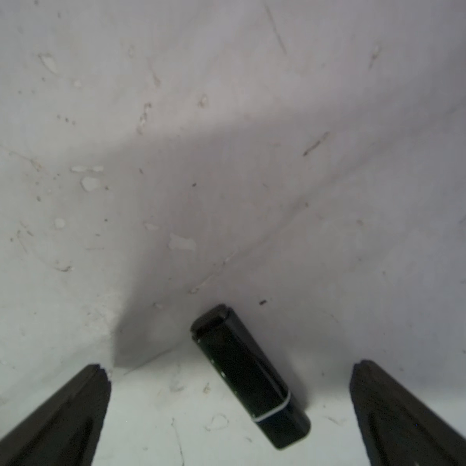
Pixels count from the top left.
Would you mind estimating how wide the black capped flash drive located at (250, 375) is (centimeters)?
1.7 cm
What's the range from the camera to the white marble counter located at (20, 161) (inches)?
3.5 in
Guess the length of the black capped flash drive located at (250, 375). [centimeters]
5.8 cm
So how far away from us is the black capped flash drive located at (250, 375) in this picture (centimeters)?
9.2 cm
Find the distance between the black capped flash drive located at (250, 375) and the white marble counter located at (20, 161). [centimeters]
10.5 cm
